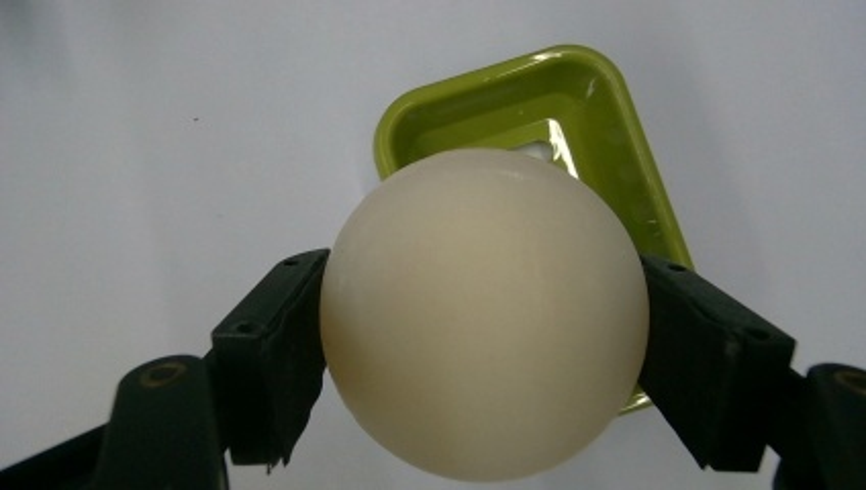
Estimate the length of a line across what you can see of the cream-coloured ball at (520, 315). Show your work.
Real size: about 6.0 cm
Endpoints: (321, 315), (646, 315)
Size in the image = 646 - 321 = 325 px
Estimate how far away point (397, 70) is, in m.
0.198
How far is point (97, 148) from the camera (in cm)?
20.1
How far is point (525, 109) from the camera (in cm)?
17.7
